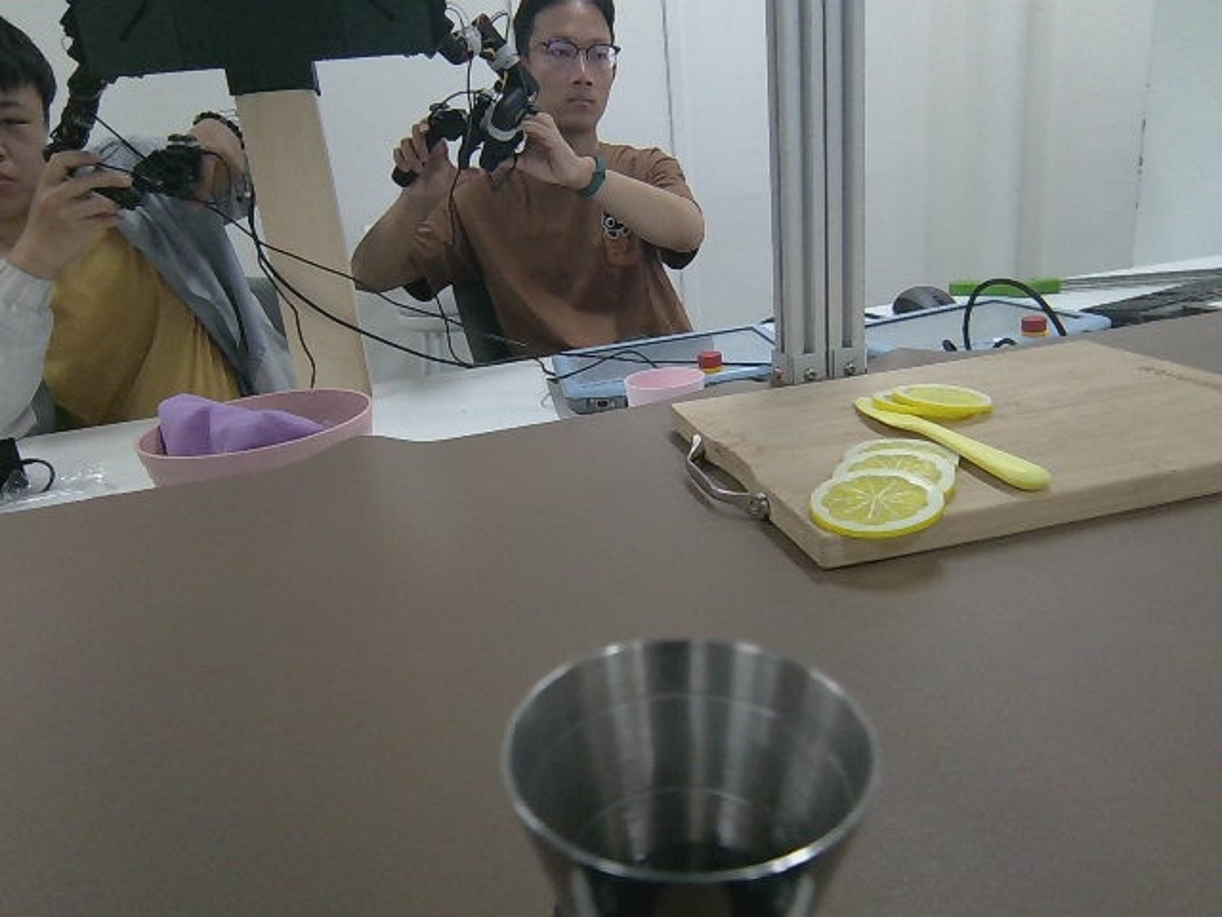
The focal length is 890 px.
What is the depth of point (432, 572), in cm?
43.7
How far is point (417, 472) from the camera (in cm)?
57.7
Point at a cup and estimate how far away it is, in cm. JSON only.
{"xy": [690, 778], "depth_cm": 23.3}
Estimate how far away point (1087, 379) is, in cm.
57.4
